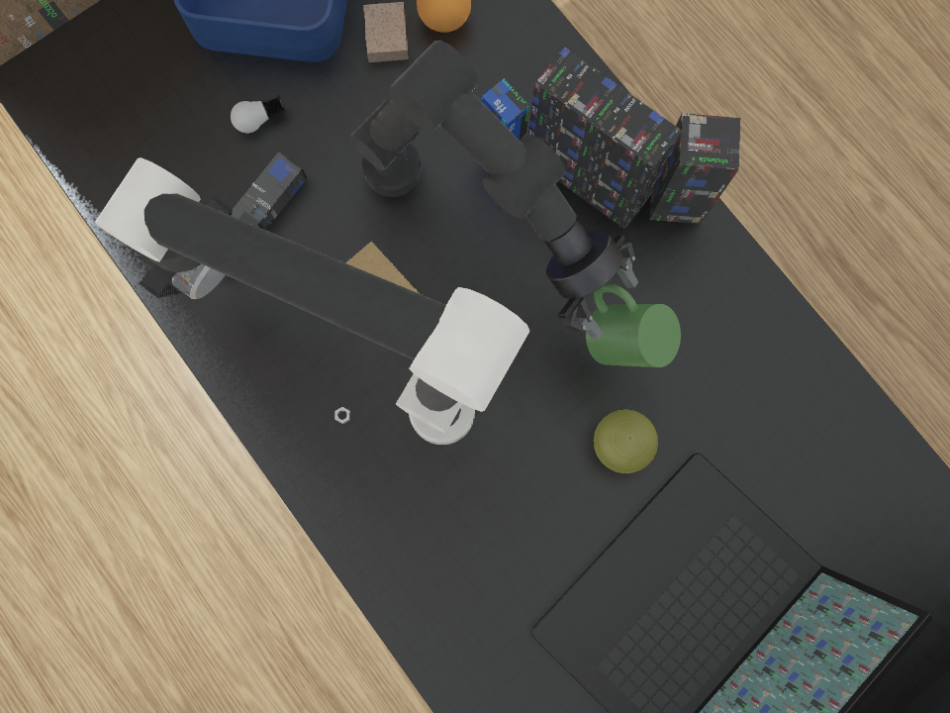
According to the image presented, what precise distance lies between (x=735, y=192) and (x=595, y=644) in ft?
4.70

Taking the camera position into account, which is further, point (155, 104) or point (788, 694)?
point (155, 104)

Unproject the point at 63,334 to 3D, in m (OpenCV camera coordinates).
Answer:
(-0.979, -0.053, 2.241)

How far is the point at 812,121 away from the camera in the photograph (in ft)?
7.67

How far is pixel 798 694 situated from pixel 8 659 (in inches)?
69.66

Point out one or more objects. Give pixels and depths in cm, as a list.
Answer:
- bulb (254, 114): 130.6 cm
- mug (633, 332): 106.1 cm

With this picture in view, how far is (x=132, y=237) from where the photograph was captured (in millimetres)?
848

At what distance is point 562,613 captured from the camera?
1.20 m

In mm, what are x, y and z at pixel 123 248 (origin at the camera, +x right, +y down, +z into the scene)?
(-489, -151, 1309)

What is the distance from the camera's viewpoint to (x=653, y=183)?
1232 millimetres

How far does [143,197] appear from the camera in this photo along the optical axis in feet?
2.79

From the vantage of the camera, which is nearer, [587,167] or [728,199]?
[587,167]

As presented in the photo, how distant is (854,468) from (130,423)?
5.313ft

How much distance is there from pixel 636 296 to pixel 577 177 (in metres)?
0.18

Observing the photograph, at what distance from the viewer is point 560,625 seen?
119.8 centimetres

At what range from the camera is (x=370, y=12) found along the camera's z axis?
1.35 m

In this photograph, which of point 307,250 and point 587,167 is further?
point 587,167

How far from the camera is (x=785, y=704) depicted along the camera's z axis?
107.2 cm
